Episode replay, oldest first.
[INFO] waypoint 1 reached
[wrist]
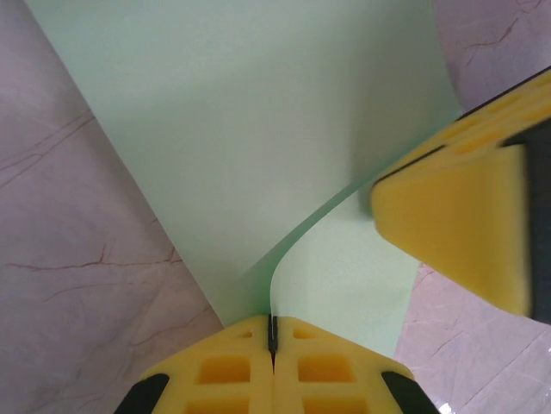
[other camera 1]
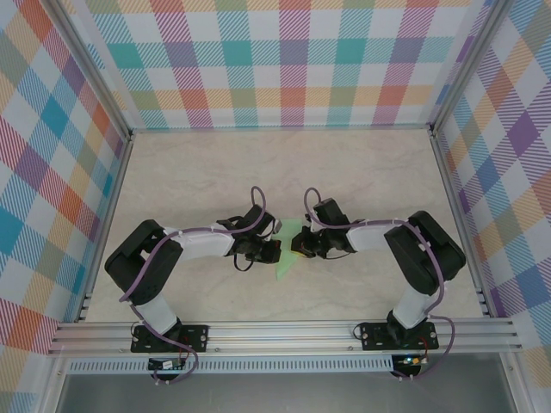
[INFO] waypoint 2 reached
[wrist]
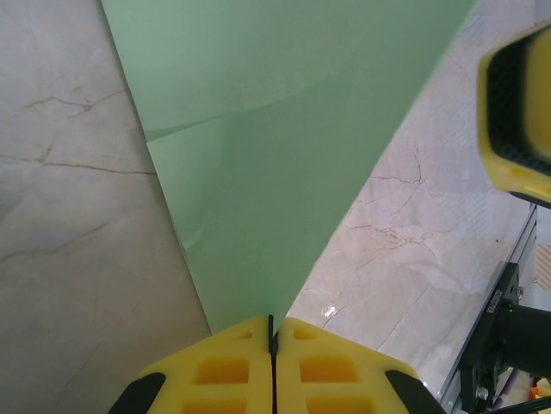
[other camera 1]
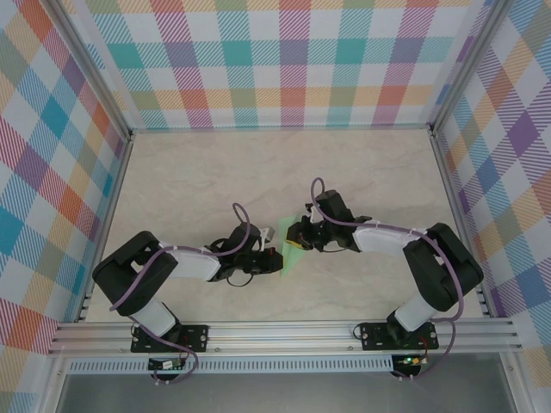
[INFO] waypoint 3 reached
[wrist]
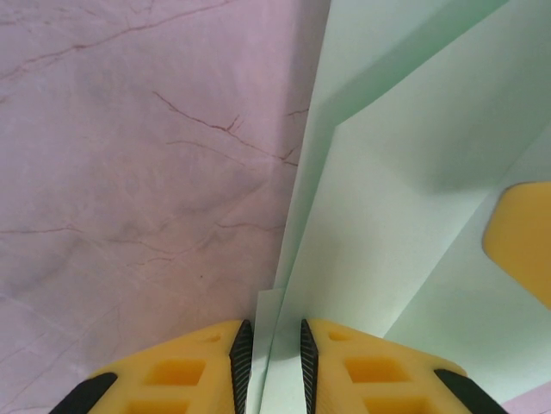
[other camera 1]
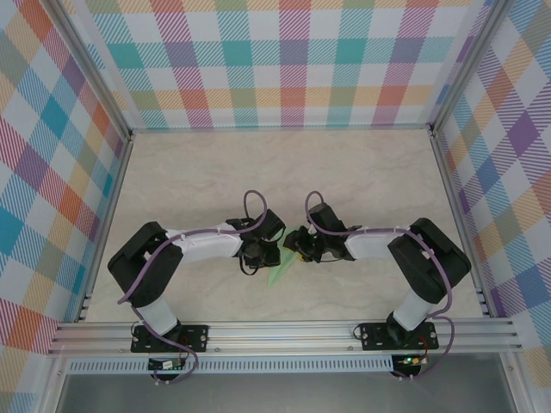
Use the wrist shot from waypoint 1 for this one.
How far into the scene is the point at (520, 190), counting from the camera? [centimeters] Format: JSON {"result_cm": 6.0}
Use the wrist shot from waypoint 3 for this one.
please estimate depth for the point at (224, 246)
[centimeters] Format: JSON {"result_cm": 8.2}
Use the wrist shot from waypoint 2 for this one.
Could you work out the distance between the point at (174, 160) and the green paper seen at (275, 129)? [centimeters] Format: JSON {"result_cm": 4.0}
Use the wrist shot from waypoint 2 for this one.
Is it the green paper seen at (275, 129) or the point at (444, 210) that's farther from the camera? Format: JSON {"result": "point at (444, 210)"}
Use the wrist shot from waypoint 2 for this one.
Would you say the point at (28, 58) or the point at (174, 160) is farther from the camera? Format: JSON {"result": "point at (174, 160)"}
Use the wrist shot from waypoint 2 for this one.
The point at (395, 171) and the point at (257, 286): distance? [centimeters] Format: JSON {"result_cm": 10.2}
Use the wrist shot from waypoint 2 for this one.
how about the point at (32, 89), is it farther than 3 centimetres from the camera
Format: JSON {"result": true}
